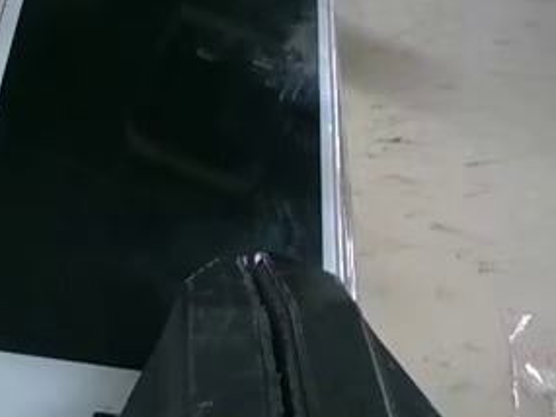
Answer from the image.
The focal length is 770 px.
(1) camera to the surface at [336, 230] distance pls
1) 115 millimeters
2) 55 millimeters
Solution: 1) 115 millimeters
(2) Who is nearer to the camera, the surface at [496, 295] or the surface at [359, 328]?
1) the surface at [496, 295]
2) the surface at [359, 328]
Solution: 2) the surface at [359, 328]
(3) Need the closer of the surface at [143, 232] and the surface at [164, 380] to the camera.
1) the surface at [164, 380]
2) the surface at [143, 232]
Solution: 1) the surface at [164, 380]
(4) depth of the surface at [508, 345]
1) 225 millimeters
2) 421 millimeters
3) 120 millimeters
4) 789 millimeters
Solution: 3) 120 millimeters
